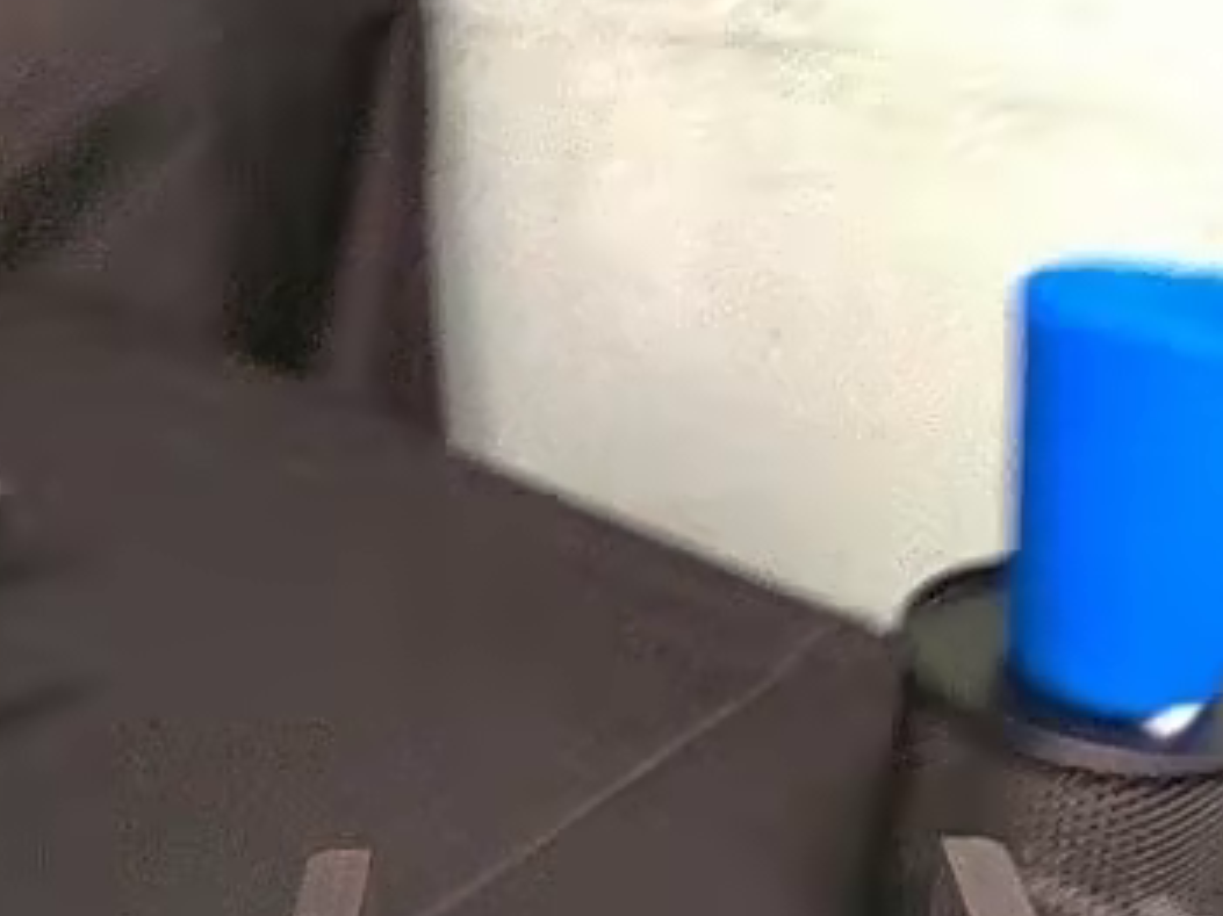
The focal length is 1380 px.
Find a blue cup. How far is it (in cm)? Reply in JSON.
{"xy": [1179, 388], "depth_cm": 24.3}
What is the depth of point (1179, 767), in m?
0.26
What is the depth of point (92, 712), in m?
0.43
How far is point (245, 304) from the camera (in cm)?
93.1
